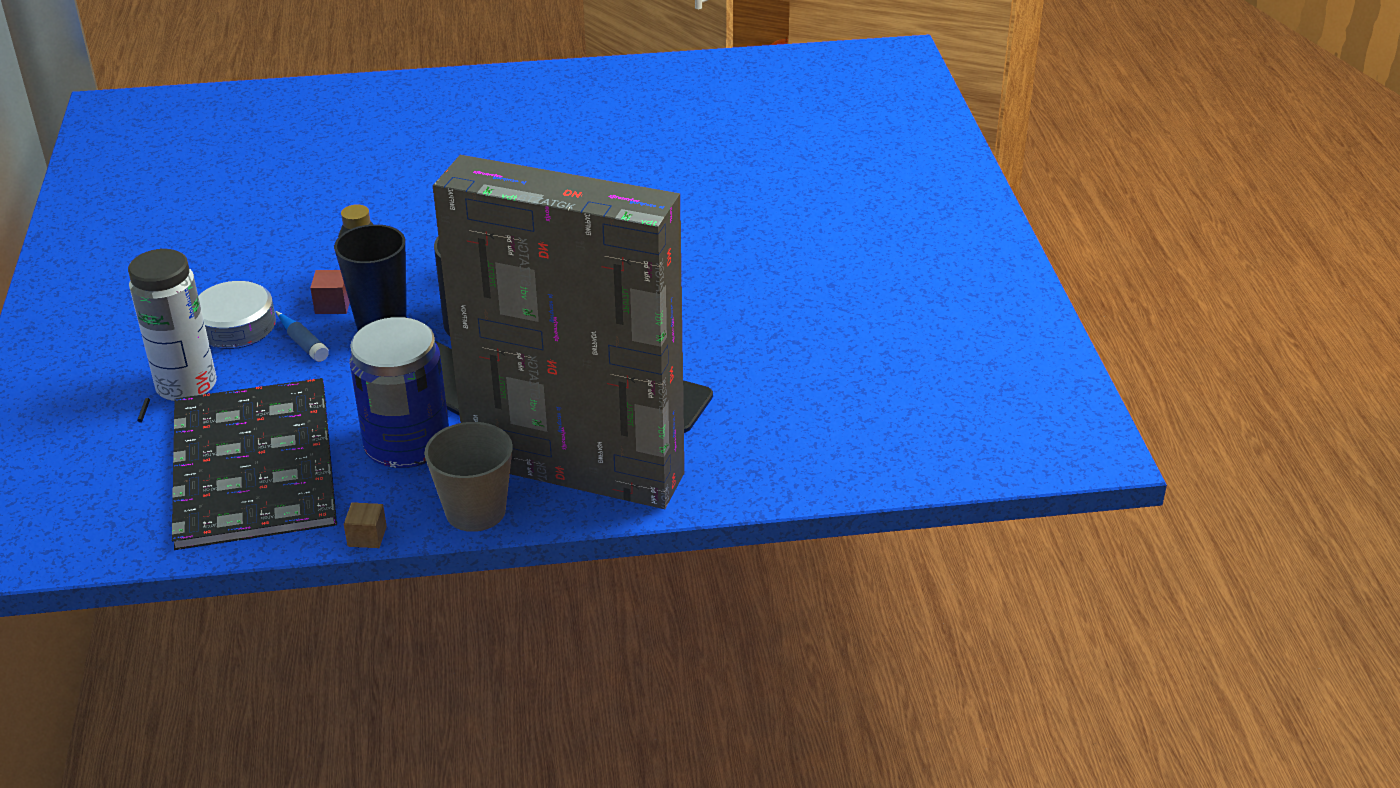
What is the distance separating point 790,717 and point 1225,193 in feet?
5.12

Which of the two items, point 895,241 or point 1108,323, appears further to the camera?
point 1108,323

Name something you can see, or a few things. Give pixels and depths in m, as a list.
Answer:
- jar (398, 390): 1.611 m
- book (251, 464): 1.664 m

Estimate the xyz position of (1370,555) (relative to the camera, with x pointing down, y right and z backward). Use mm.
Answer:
(233, 967, -2487)

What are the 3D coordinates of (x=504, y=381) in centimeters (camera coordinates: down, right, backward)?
(-1.2, -18.1, -159.6)

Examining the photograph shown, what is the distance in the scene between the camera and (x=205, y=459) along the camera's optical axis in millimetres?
1671

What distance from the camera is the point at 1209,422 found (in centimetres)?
272.7

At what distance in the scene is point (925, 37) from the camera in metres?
2.39

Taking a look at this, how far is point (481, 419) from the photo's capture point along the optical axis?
1.64 meters

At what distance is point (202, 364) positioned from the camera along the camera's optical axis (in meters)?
1.74

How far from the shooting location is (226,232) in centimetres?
201.1

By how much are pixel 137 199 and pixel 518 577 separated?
2.481 feet

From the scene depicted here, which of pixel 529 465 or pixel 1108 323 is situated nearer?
pixel 529 465

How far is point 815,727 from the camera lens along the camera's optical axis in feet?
7.35

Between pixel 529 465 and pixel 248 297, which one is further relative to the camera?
pixel 248 297

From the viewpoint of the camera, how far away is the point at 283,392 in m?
1.75

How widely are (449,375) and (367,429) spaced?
14.9 centimetres

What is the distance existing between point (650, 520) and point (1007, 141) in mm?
1441
